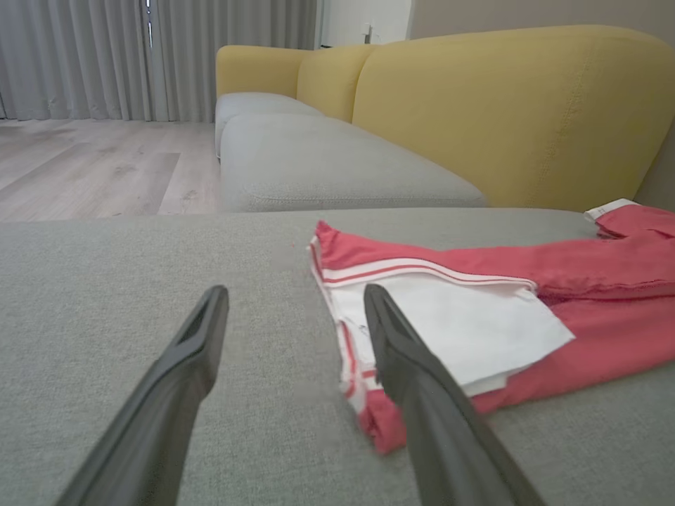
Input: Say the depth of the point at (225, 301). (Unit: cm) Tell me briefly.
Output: Roughly 9.5 centimeters.
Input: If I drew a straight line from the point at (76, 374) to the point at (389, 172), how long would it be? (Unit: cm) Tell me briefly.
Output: Best guess: 67.6 centimeters.
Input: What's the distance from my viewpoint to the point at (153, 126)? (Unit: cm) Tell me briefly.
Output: Its depth is about 283.8 centimeters.
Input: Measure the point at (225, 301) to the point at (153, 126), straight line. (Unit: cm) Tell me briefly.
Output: Somewhere around 335.1 centimeters.
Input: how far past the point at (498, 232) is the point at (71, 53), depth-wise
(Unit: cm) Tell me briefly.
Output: Estimated 224.8 centimeters.
